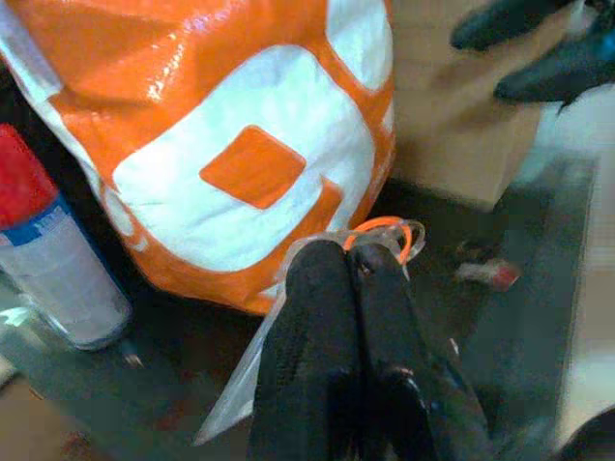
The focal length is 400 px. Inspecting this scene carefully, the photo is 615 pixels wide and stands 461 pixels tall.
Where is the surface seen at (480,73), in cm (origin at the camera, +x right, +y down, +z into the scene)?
(16.9, -15.3, 37.6)

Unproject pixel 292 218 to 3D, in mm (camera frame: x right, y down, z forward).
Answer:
(-12, -9, 305)

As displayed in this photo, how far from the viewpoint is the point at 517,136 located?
0.412m

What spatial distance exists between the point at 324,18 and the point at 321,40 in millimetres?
14

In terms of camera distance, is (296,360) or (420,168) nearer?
(296,360)

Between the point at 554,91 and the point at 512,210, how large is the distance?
27.4 centimetres

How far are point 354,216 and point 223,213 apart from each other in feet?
0.491

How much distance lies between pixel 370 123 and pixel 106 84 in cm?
22.6

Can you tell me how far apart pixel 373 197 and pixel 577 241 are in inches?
8.41

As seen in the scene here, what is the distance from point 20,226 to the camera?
10.63 inches

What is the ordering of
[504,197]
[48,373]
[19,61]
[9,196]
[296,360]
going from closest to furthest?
[296,360], [19,61], [9,196], [48,373], [504,197]

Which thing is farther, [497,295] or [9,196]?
[497,295]

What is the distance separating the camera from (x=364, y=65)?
0.327m

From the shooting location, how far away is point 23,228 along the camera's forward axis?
272 mm

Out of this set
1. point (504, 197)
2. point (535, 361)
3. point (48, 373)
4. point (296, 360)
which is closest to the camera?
point (296, 360)

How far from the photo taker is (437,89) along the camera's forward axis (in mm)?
408

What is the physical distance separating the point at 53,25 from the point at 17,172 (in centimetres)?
10.6

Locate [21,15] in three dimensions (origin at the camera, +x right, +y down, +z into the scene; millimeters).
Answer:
(-148, -112, 201)

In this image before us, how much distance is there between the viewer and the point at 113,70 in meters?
0.217

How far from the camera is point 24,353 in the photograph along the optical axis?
14.85 inches

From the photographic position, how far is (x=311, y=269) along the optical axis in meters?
0.078

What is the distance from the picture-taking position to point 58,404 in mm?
340

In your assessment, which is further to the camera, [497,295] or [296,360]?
[497,295]
